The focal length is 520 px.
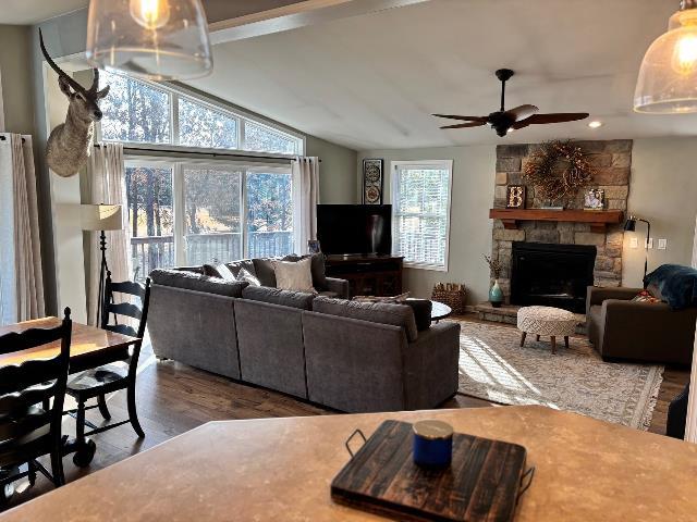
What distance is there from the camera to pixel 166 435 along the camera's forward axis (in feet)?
11.3

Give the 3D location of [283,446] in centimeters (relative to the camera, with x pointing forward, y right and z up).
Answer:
(136, -17, -49)

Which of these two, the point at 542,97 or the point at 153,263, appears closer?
the point at 542,97

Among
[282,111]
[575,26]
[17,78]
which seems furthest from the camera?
[282,111]

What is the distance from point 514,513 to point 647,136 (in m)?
6.17

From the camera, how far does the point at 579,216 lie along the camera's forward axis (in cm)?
633

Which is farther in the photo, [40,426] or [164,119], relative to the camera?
[164,119]

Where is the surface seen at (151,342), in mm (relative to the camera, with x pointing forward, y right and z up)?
(4957, -1890, -780)

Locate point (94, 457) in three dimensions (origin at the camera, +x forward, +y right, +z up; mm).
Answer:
(3162, -1560, -1206)

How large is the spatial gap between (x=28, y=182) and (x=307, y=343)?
289 centimetres

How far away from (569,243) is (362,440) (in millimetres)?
6043

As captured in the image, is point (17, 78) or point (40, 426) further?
point (17, 78)

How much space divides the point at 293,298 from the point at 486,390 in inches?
72.3

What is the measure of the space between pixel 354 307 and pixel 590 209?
13.7 feet

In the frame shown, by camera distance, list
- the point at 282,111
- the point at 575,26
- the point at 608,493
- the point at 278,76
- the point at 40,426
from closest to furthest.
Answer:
the point at 608,493 < the point at 40,426 < the point at 575,26 < the point at 278,76 < the point at 282,111

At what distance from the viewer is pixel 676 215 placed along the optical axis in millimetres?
5969

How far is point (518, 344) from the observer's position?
575 cm

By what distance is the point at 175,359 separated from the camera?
15.8 feet

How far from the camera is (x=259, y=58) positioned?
17.0ft

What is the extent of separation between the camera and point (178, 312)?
4645mm

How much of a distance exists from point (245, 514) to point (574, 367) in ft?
15.2

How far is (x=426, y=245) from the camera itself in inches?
309

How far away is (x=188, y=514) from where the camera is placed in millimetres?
1070
